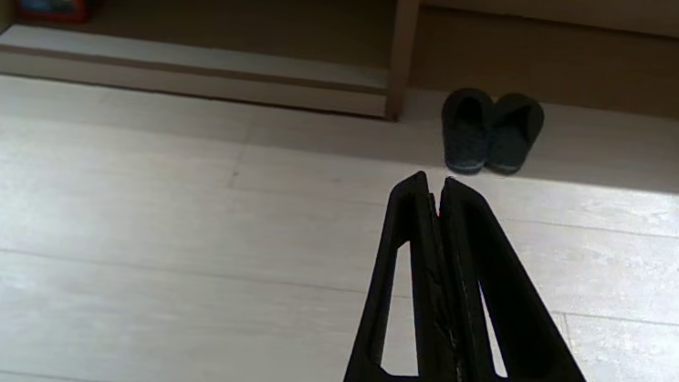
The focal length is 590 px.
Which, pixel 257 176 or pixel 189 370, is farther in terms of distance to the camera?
pixel 257 176

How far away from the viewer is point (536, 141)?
1.192 m

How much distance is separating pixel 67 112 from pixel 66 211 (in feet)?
0.900

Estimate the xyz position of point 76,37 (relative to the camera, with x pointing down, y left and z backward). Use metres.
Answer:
(-0.306, 0.525, -1.234)

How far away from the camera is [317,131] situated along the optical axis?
118.0 centimetres

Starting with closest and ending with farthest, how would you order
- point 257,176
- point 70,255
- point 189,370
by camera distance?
point 189,370
point 70,255
point 257,176

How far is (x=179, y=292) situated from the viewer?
88.6 centimetres

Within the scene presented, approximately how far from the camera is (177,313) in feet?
2.819

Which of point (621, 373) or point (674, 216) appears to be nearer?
point (621, 373)

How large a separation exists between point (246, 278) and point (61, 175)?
1.302 ft

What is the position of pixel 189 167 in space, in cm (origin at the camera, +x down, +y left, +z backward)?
(-4.2, 26.8, -108.5)

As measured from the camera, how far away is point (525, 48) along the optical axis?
4.776 ft

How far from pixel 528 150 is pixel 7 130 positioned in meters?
0.986

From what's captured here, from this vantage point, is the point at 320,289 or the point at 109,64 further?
the point at 109,64

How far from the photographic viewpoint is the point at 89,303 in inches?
33.96

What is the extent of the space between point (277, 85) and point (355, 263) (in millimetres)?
437

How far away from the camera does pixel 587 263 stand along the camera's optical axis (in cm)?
95.9

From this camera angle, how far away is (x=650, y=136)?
4.023 ft

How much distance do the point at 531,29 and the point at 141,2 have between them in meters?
0.956

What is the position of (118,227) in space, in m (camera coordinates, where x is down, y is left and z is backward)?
(0.059, 0.352, -0.970)

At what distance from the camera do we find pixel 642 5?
59.04 inches

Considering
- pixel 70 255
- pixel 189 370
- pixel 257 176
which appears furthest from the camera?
pixel 257 176

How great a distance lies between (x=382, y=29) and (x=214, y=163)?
0.506m
